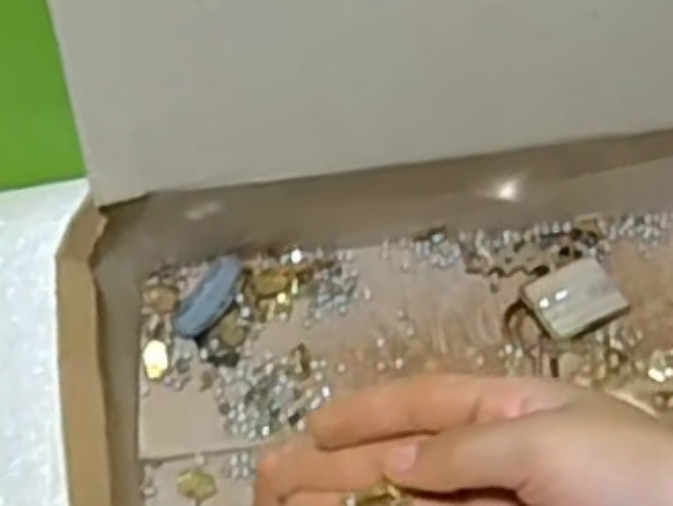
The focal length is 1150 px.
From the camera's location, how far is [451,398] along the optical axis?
1.213 ft

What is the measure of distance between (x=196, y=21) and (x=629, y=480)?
28.2cm

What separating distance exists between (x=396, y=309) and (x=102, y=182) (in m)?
0.172

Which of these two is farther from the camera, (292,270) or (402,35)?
(292,270)

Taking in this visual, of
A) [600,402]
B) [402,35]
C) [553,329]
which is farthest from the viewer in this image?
[553,329]

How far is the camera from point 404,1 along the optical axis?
1.677 feet

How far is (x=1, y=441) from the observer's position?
1.984 ft

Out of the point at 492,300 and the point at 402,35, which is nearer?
the point at 402,35

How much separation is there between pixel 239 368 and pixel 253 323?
25 millimetres

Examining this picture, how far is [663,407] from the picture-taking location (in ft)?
1.855

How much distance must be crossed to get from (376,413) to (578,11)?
233mm

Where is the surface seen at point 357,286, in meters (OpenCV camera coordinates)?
(0.012, 0.018, 0.621)

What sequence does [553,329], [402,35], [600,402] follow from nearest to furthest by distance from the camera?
1. [600,402]
2. [402,35]
3. [553,329]

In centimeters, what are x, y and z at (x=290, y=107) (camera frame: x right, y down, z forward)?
(-2.1, -6.7, 53.0)

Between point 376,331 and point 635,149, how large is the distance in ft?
0.536

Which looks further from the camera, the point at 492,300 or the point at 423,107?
the point at 492,300

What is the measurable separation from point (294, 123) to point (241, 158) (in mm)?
29

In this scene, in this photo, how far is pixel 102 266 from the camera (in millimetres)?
574

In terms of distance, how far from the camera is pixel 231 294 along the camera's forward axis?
61.4 centimetres

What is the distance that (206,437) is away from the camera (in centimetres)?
58.5

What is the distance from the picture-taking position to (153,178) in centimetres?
53.1

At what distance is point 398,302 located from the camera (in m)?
0.614

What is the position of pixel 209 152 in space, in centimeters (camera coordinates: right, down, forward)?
(-5.8, -4.7, 53.1)
